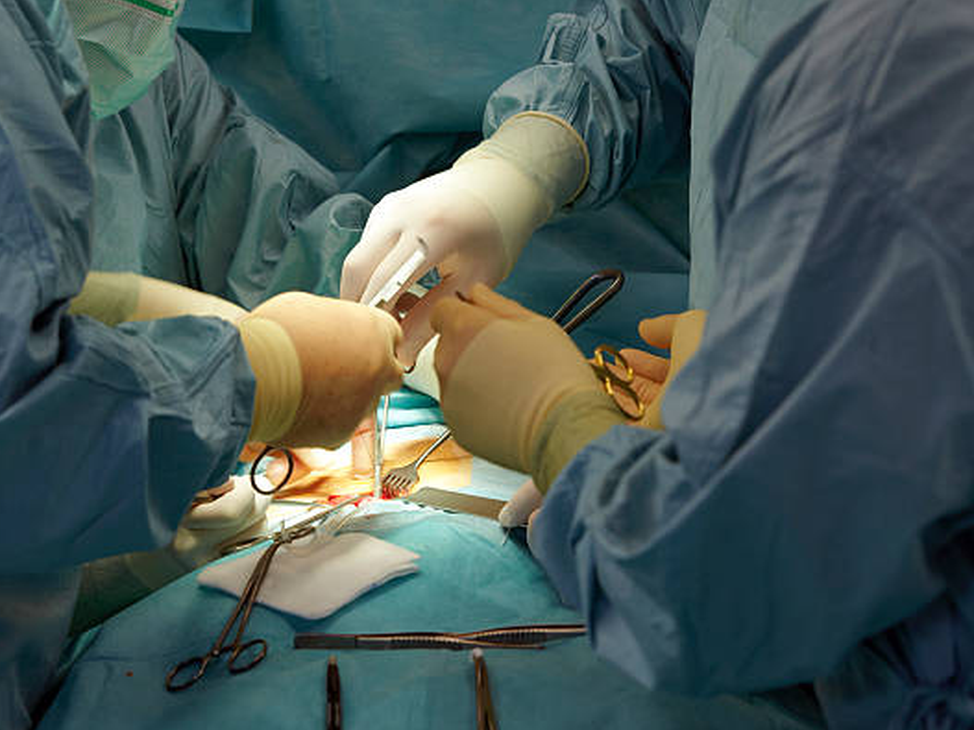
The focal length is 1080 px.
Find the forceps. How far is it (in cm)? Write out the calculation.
Location: (243, 621)
Edges: (183, 690), (302, 527)
Span in the image = sqrt((302 - 183)^2 + (690 - 527)^2) = 202 px
True span: about 11.8 cm
Distance = focal length * true span / span in the image = 1080 * 11.8 / 202 = 63.1 cm
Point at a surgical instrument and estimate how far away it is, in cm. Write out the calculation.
Location: (444, 640)
Edges: (296, 644), (584, 632)
Span in the image = sqrt((584 - 296)^2 + (644 - 632)^2) = 288 px
True span: about 17.1 cm
Distance = focal length * true span / span in the image = 1080 * 17.1 / 288 = 64.1 cm
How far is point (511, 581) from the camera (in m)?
0.709
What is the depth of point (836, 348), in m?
0.411
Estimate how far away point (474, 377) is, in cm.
59.4
